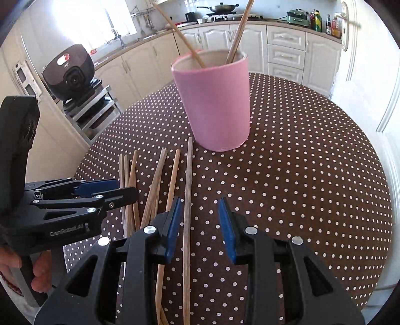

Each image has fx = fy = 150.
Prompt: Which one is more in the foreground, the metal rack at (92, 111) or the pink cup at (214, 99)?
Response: pink cup

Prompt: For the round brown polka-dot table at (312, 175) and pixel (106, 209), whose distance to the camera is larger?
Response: round brown polka-dot table at (312, 175)

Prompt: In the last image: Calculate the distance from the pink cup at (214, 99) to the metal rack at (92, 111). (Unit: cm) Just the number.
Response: 86.5

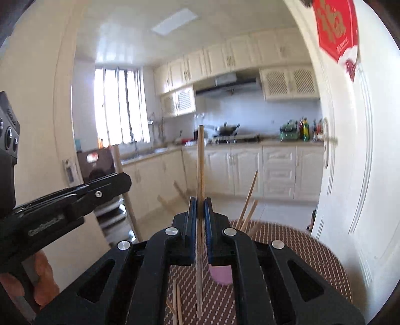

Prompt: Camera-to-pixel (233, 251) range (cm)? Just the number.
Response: 6.4

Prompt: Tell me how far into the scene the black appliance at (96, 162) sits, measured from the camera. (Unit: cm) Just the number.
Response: 74.7

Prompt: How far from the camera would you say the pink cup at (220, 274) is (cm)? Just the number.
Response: 25.1

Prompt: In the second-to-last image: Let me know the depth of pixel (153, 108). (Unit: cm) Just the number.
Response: 29.7

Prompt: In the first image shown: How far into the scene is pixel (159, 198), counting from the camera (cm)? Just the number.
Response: 17.4

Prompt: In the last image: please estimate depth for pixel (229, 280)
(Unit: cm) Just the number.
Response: 24.9

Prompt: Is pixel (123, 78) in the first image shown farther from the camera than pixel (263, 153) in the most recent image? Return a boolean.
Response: false

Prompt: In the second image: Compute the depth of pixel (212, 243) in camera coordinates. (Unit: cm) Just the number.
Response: 7.0

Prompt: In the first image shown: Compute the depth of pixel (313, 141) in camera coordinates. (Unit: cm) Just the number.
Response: 17.2

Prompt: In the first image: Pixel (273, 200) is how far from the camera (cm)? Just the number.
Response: 14.4

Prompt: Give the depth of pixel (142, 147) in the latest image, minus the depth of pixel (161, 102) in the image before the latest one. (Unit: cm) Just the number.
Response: 209.9

